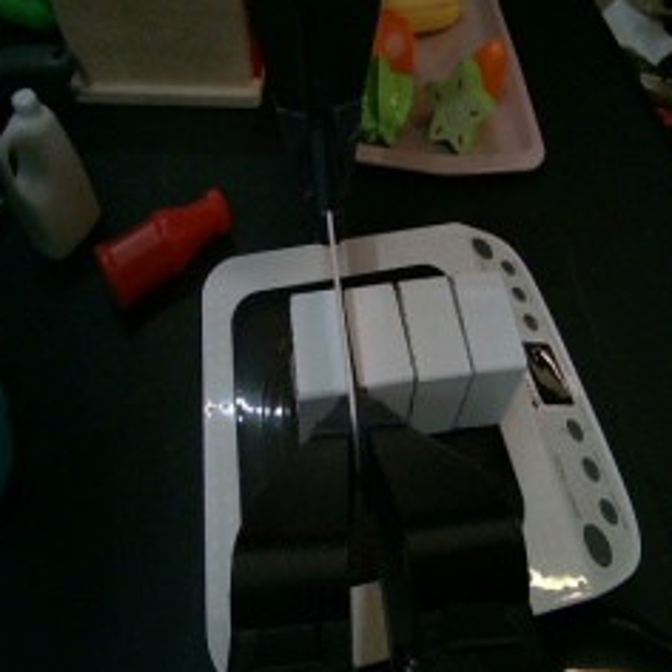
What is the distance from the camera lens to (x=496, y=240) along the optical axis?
0.774 ft

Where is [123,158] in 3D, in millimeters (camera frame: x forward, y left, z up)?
(298, 141, 89)

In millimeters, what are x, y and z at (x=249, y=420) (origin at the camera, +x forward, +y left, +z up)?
(196, 38, -28)

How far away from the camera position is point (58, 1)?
282mm

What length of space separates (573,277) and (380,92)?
0.475 ft

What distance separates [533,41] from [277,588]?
405 mm

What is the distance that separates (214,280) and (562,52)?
319mm

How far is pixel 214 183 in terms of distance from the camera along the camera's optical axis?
287 mm

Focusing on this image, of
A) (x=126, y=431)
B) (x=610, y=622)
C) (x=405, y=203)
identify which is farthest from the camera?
(x=405, y=203)

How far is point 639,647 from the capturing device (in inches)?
6.34

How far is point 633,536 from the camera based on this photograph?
0.545ft

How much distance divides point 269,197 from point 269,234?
0.96 inches

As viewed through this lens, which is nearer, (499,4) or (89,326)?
(89,326)

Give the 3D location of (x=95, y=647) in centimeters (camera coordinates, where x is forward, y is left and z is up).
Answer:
(17.0, 9.2, -8.9)

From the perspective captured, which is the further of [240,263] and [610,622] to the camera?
[240,263]

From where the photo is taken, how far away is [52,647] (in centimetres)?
17.1

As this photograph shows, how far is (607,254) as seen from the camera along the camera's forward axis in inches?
10.19

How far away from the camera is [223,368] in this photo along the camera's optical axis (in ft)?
0.668

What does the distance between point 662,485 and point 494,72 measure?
21.5cm

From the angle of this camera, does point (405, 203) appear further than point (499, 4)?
No

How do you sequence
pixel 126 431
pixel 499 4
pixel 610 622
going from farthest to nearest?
pixel 499 4, pixel 126 431, pixel 610 622

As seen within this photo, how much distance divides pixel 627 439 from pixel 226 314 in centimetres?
19.7

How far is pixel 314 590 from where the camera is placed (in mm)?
70
